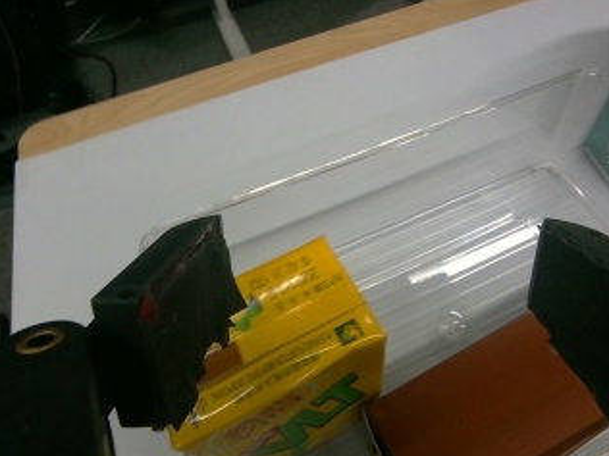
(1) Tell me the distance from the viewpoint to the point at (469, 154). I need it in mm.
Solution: 299 mm.
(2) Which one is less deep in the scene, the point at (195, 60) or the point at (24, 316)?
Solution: The point at (24, 316).
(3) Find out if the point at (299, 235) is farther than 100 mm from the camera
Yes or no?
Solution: Yes.
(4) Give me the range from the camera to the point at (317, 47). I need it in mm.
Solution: 432 mm.
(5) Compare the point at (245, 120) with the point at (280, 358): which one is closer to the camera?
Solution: The point at (280, 358).
